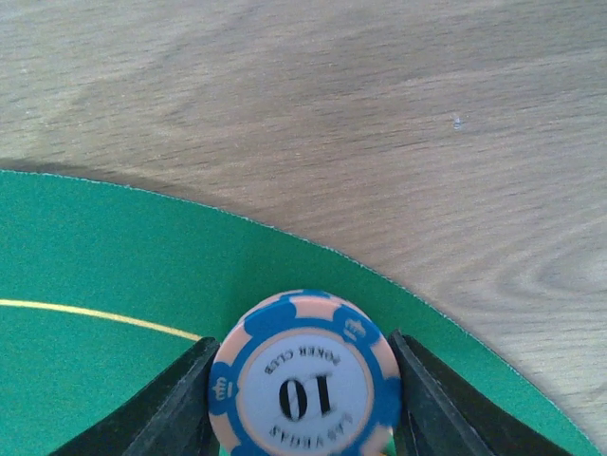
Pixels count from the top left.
Operator: Estimate the distance between the camera and the spot at pixel 19,179. [cm]
Robot: About 9.6 centimeters.
Operator: What distance separates the spot at pixel 521,331 from the camera? [cm]
Robot: About 10.6 centimeters.
Operator: What's the distance from my viewpoint to the spot at pixel 537,266? [cm]
Robot: About 10.4 centimeters.
Operator: The spot at pixel 335,101 closer than 22 centimeters to the lens?
Robot: Yes.
Operator: Taking depth into account, what's the distance between the spot at pixel 137,342 and the spot at pixel 78,417? [cm]
Robot: About 2.8 centimeters.
Operator: how far away is the spot at pixel 234,240 from the spot at pixel 521,331
[cm]
Robot: About 8.5 centimeters.
Operator: Give an estimate of the distance between the spot at pixel 335,101 and the spot at pixel 537,266. [cm]
Robot: About 7.3 centimeters.
Operator: Looking at this photo, what's the depth of the spot at pixel 78,417? [cm]
Robot: About 10.3 centimeters.
